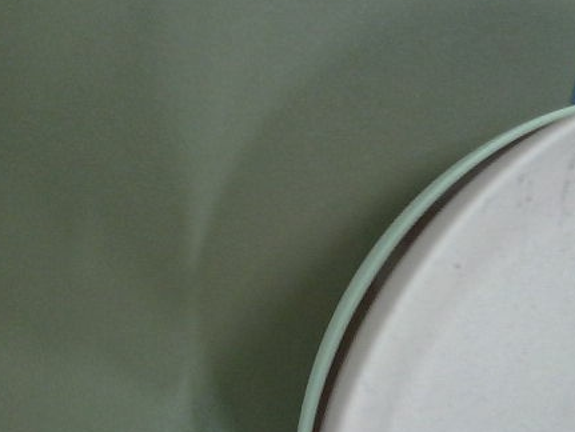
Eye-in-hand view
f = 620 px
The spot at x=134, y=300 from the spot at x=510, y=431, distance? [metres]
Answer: 0.139
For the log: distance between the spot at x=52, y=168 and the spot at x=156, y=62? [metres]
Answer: 0.040
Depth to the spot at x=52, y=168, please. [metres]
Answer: 0.165
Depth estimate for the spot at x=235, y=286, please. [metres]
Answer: 0.188
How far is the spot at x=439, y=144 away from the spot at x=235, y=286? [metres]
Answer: 0.081
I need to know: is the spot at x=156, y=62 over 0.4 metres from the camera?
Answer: No
